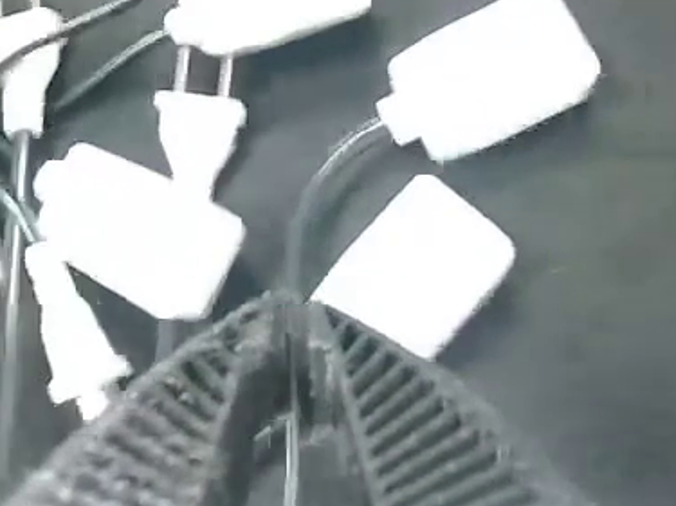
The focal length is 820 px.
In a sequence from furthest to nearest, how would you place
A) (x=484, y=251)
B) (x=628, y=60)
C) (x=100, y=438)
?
(x=628, y=60) > (x=484, y=251) > (x=100, y=438)

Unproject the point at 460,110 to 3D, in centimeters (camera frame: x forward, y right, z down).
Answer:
(21.4, 3.2, -3.8)

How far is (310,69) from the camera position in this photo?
0.785 feet

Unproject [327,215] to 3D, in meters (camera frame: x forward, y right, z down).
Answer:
(0.226, -0.003, -0.010)

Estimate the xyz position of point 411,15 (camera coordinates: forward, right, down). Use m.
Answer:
(0.241, 0.022, -0.071)

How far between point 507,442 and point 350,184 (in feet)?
0.45

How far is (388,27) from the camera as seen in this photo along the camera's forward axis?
24.1 centimetres

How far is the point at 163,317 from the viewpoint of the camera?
8.36 inches

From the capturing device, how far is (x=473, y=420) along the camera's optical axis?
0.10m

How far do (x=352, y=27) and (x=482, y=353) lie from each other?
10.4cm

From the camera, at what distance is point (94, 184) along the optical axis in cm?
21.0

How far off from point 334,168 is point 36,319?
0.09 metres

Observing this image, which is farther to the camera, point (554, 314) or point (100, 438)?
point (554, 314)

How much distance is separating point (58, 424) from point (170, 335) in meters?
0.04

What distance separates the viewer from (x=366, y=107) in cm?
23.4

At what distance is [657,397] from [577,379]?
0.02 metres

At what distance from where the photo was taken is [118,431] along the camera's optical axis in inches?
3.93

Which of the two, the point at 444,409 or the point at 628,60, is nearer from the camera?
the point at 444,409

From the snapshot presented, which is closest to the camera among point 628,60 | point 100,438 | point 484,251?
point 100,438

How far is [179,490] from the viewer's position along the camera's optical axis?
92 millimetres

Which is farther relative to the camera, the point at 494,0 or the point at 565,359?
the point at 494,0

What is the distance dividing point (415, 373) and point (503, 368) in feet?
0.34

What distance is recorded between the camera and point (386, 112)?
0.719 feet
